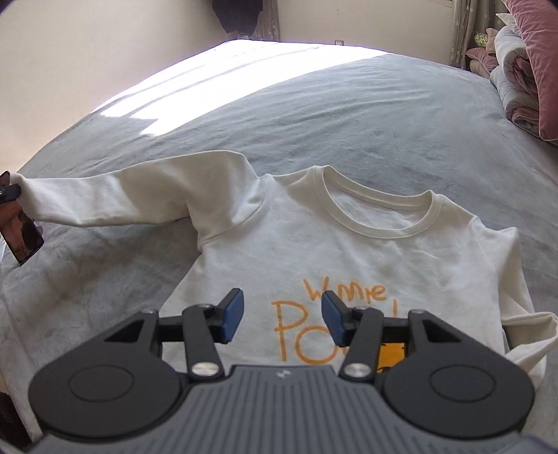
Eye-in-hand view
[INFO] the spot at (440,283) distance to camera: 0.225 m
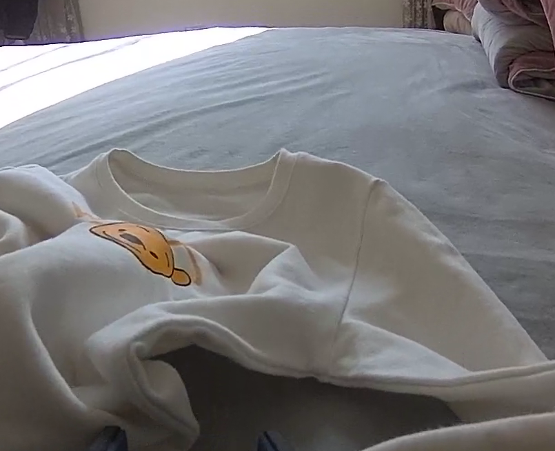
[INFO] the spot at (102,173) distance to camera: 0.381 m
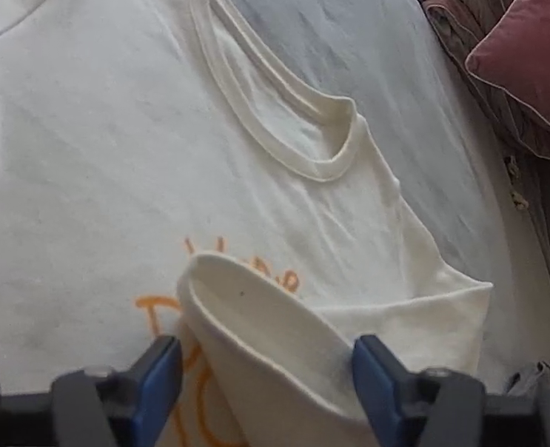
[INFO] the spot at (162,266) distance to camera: 0.191 m
